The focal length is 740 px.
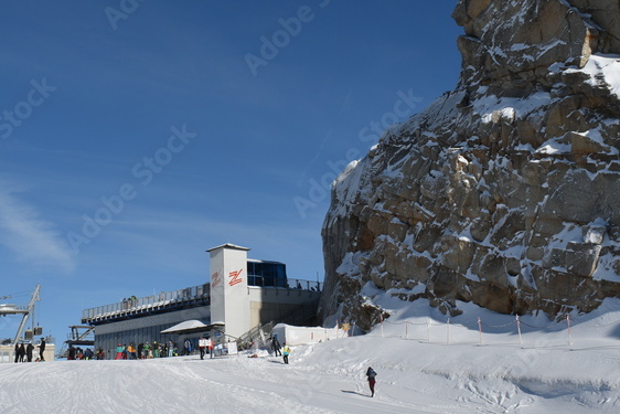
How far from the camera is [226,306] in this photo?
53.8m

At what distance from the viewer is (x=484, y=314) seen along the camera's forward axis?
40.5 m

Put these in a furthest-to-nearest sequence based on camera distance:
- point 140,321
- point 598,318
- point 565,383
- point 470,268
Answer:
point 140,321 > point 470,268 > point 598,318 > point 565,383

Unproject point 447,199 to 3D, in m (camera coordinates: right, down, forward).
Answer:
(7.83, -0.46, 43.72)

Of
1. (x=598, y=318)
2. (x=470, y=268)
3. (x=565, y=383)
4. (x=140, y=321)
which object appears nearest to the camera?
(x=565, y=383)

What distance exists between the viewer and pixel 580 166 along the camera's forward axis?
39.0m

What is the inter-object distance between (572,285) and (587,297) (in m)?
0.98

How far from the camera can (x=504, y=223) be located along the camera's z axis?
41009 millimetres

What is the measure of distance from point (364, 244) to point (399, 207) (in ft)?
14.7

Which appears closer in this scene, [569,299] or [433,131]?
[569,299]

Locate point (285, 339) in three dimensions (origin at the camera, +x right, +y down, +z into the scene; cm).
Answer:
(-137, 701, 3951)

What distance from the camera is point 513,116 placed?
42185 mm

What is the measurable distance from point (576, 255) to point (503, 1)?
1706 cm

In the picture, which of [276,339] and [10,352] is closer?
[276,339]

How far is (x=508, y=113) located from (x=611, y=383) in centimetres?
1974

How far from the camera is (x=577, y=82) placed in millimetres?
40100

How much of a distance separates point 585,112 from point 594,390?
17944 millimetres

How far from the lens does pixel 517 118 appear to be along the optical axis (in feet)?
138

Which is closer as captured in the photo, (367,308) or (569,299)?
(569,299)

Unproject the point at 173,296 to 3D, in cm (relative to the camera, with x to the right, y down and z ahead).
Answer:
(-1171, 767, 6280)

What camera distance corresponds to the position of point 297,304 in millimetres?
60024

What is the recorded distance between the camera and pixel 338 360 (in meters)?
36.4

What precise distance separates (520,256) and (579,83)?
9.52m
